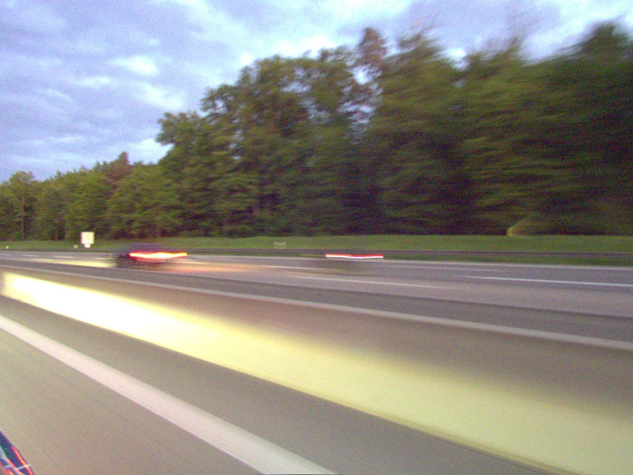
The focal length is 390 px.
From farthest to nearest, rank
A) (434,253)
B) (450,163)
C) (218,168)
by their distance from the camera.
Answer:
(218,168), (450,163), (434,253)

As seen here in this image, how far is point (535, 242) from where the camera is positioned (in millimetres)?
27879

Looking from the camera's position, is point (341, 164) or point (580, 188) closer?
point (580, 188)

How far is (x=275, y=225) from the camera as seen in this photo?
2285 inches

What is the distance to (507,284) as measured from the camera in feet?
42.9

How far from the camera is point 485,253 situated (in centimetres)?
2477

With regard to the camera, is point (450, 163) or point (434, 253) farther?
point (450, 163)

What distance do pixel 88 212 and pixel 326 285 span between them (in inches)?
3028

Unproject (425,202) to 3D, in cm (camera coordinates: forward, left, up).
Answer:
(4144, -1130, 356)

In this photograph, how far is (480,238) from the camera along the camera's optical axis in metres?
31.5

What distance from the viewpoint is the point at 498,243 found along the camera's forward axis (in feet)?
96.8

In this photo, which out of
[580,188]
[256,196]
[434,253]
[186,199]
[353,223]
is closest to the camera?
[434,253]

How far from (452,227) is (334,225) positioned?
14882 mm

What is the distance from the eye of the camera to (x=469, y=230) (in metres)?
37.5

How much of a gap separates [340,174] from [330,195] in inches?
190

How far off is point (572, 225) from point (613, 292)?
990 inches

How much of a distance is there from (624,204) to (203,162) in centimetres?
5589

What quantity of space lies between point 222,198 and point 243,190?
3.70 meters

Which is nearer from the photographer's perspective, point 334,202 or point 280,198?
point 334,202

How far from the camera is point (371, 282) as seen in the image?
46.2 ft

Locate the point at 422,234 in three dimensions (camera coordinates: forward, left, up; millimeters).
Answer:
(41050, -10872, 241)

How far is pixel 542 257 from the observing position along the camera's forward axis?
2488 centimetres

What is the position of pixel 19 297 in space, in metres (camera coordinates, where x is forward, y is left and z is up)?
(9.98, 7.71, -1.50)
